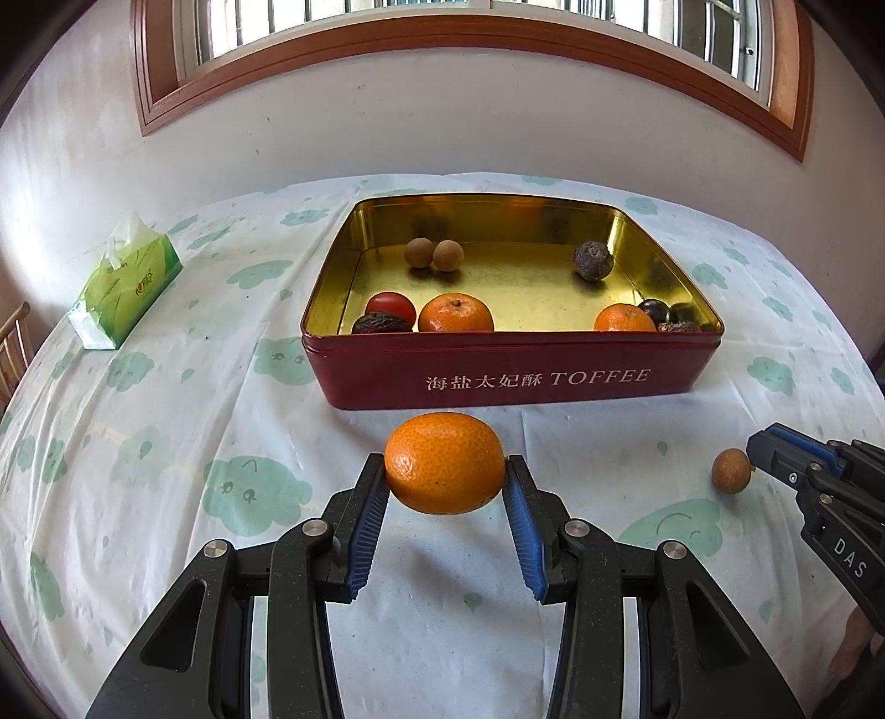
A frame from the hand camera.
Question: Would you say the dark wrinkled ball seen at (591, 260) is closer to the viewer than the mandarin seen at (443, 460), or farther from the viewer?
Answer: farther

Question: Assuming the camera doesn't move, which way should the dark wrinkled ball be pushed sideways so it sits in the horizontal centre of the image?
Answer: left

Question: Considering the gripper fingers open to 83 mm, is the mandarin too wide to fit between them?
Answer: no

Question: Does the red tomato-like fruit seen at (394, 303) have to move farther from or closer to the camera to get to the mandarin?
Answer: closer

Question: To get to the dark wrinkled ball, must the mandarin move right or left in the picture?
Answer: right

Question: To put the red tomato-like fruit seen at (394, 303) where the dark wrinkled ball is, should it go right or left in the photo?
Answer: right

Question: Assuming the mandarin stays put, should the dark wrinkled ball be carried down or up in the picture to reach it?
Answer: down

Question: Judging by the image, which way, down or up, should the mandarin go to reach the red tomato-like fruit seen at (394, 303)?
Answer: up

